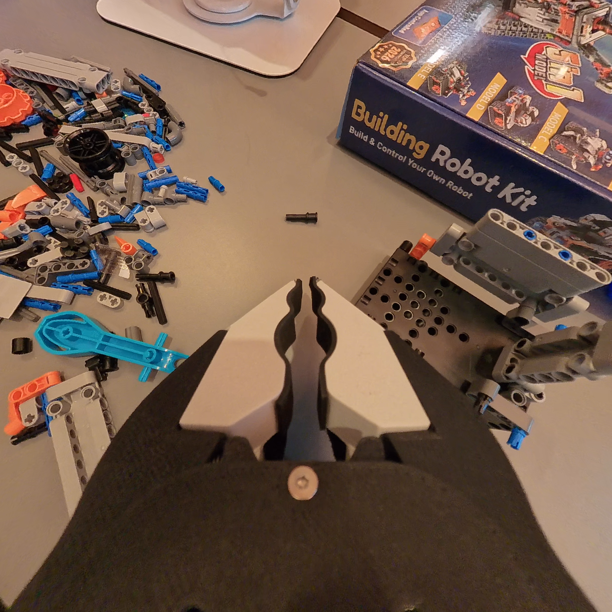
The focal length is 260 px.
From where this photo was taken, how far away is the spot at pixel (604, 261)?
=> 168 millimetres
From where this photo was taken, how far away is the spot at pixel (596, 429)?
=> 156 millimetres
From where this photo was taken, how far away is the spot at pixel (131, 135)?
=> 205 millimetres
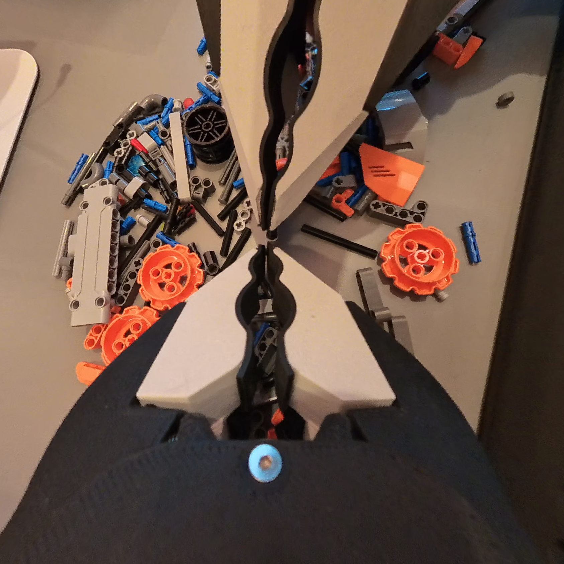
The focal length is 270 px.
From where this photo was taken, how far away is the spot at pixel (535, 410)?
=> 129 millimetres
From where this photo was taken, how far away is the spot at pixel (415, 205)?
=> 160 millimetres
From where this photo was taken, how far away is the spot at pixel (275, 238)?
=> 163 millimetres
